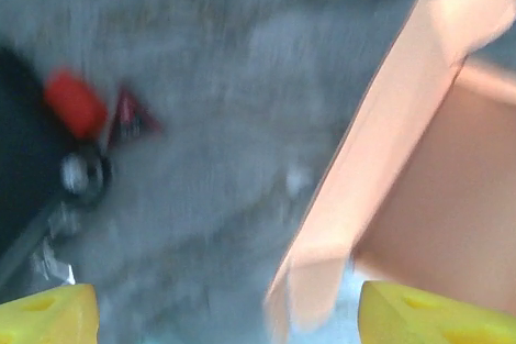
### Sweeping sideways from the photo's centre, which direction gets you to the edge without ever passing the paper box at (439, 196), right or left?
Left

### If arms enter from the left and right edges of the photo and the nearer arm always does the grasp, should the right arm take the paper box at (439, 196)?
Yes

